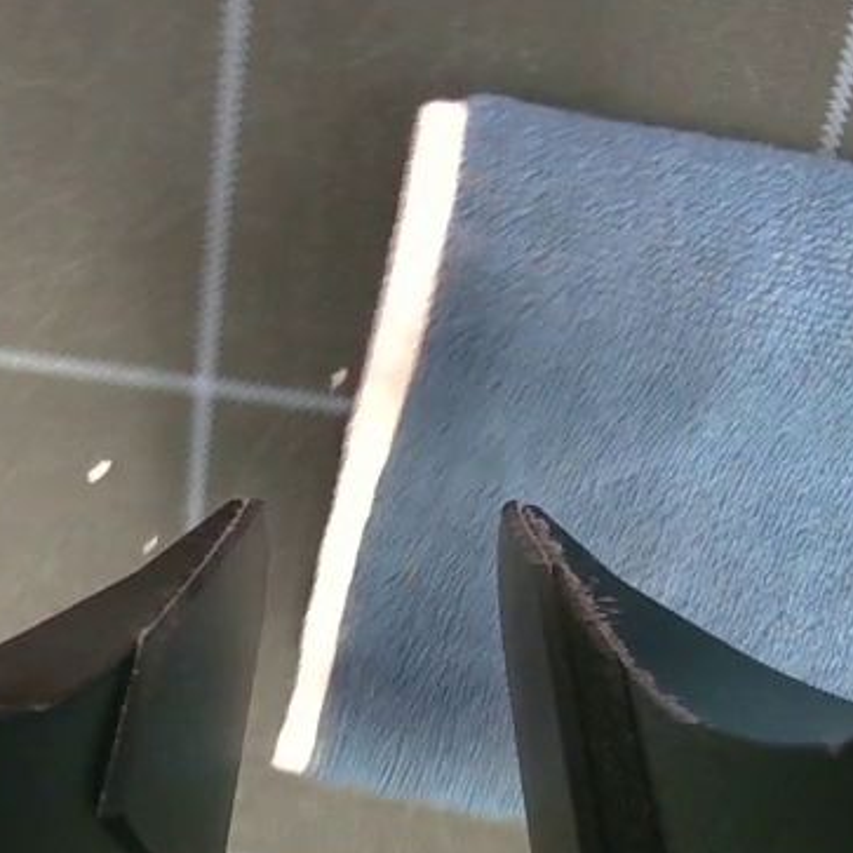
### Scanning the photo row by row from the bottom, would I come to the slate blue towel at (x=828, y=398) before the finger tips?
No.

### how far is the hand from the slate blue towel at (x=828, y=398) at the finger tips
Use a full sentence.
The gap from the gripper tips to the slate blue towel at (x=828, y=398) is around 3.0 in.

